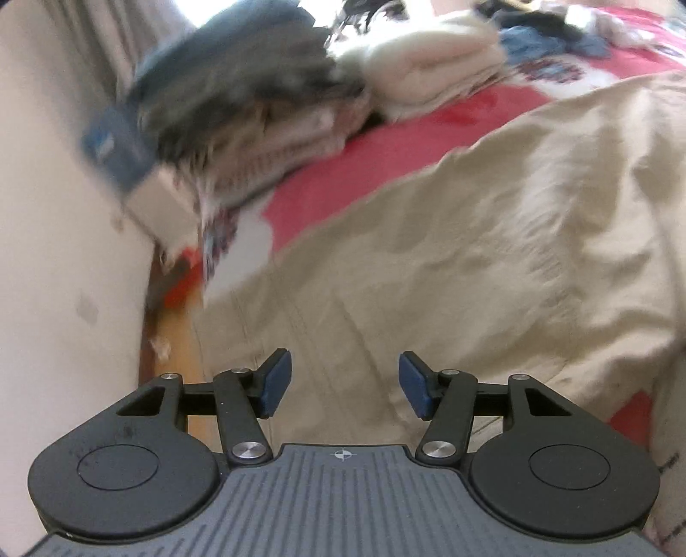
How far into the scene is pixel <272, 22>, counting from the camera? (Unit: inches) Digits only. 10.0
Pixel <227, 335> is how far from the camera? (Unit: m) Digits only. 0.221
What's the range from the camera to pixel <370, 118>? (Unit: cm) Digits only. 38.1
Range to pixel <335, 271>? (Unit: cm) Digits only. 22.4
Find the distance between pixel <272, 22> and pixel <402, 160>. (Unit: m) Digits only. 0.212
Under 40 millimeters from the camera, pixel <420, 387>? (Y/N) N
